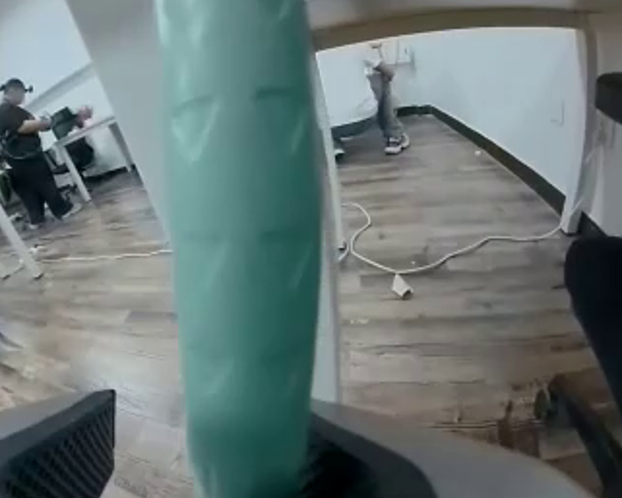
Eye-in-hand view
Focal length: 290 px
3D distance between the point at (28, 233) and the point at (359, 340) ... 126.6 in.
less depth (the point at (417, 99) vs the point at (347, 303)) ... The point at (347, 303).
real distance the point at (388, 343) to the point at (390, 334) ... 1.3 in.
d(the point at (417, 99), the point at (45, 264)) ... 130.2 in.
